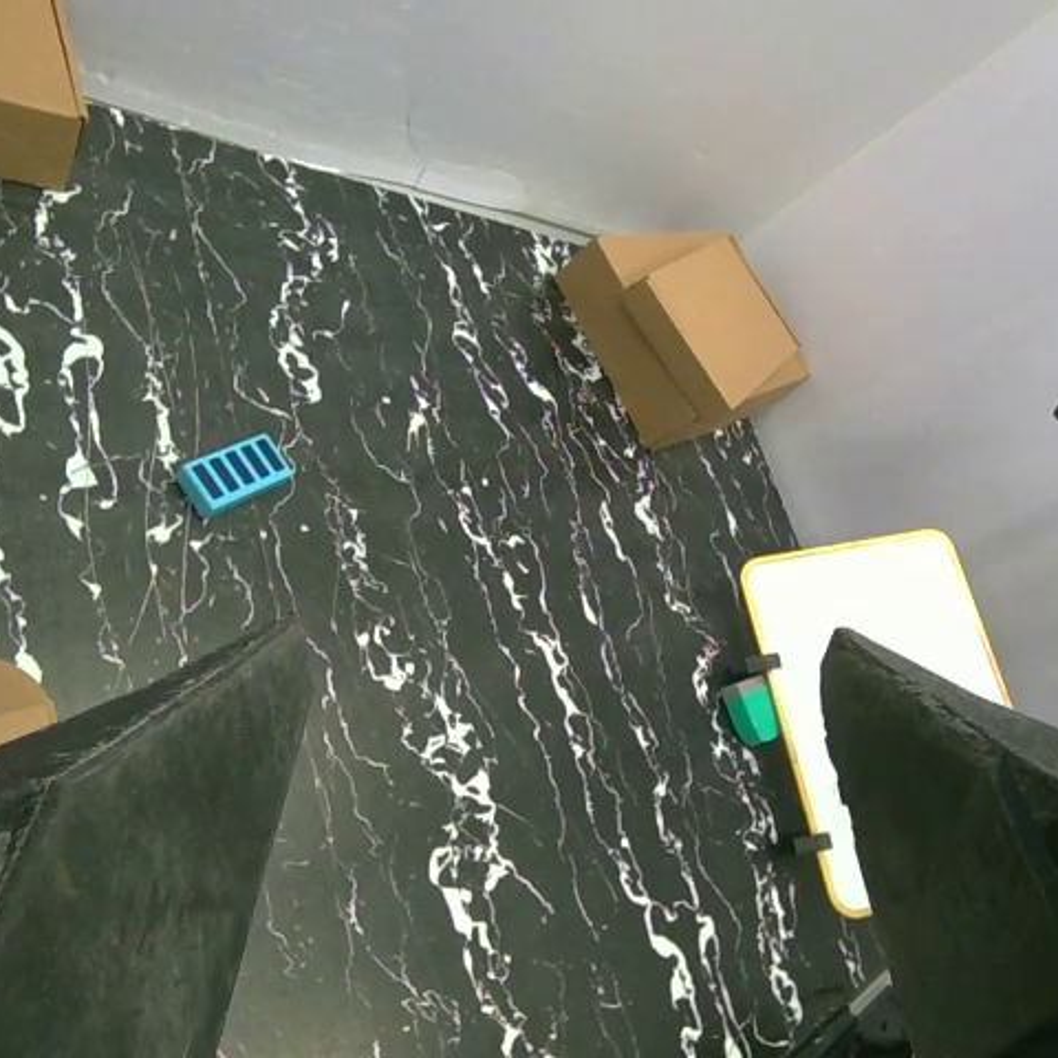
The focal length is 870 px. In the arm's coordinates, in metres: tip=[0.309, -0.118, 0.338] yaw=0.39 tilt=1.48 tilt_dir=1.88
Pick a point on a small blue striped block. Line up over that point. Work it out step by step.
Small blue striped block: pixel (221, 479)
Where the gripper would land: (31, 899)
Gap right in the picture ≈ 0.023 m
Gap up in the picture ≈ 0.216 m
Picture right, in the arm's axes = (cos(yaw), sin(yaw)) = (cos(0.39), sin(0.39)) = (0.925, 0.380)
Picture up, in the arm's axes = (-sin(yaw), cos(yaw)) = (-0.380, 0.925)
Move = gap right · picture right + gap up · picture up = 0.023 · (0.925, 0.380) + 0.216 · (-0.380, 0.925) = (-0.061, 0.209) m
Target = tip + move = (0.309, -0.118) + (-0.061, 0.209) = (0.248, 0.091) m
Length of the move = √((-0.061)² + 0.209²) = 0.218 m
Lined up already (within 0.02 m)? 0.218 ≥ 0.02, so no
